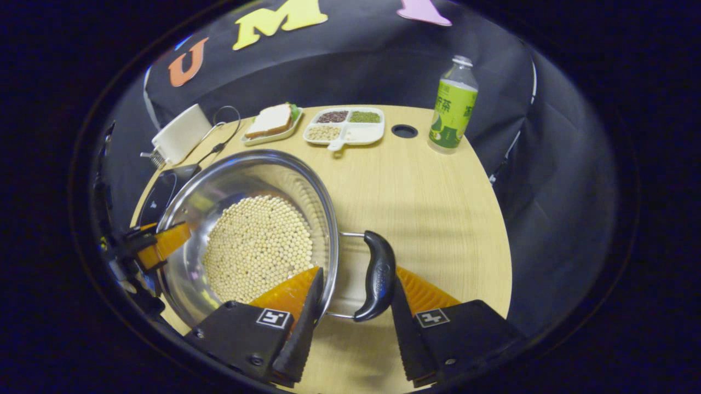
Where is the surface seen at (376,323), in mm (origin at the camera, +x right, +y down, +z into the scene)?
(26, 147, 143)

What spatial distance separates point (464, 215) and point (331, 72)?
57.6cm

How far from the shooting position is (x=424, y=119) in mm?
365

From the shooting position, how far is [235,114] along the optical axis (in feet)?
1.763

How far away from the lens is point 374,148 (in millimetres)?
304

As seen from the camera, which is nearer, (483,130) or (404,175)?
(404,175)

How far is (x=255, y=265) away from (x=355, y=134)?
29.9cm

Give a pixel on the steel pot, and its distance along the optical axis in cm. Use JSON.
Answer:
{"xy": [263, 169], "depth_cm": 19.8}

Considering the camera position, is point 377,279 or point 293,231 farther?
point 293,231

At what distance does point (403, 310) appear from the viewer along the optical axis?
0.265ft

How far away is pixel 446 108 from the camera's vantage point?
0.685ft

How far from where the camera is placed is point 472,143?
56.7cm

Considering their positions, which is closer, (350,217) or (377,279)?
(377,279)

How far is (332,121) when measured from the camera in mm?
355

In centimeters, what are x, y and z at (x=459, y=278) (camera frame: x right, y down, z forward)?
(12.7, 10.4, 16.1)

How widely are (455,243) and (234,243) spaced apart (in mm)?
294

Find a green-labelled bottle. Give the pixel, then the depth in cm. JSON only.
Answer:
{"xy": [453, 107], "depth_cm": 19.8}

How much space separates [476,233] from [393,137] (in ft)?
0.811

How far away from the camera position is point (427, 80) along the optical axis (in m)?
0.397
